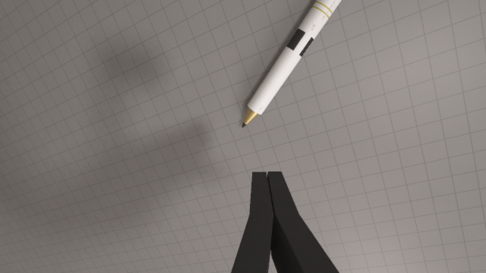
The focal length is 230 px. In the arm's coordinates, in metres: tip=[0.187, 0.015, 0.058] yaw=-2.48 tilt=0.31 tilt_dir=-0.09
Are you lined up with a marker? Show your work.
Marker: pixel (290, 57)
Going straight down, the gripper lands at: (281, 126)
Error right in the image ≈ 0.005 m
Error up in the image ≈ 0.057 m
Image right, in the arm's axes = (cos(yaw), sin(yaw)) = (cos(-2.48), sin(-2.48)) = (-0.789, -0.614)
Image up, in the arm's axes = (-sin(yaw), cos(yaw)) = (0.614, -0.789)
Move = error right * image right + error up * image up = 0.005 * (-0.789, -0.614) + 0.057 * (0.614, -0.789) = (0.031, -0.048) m
Goal = tip + move = (0.187, 0.015) + (0.031, -0.048) = (0.218, -0.033) m
Distance to move = sqrt(0.031^2 + (-0.048)^2) = 0.057 m
Lined up (within 0.02 m)? 0.057 >= 0.02, so no
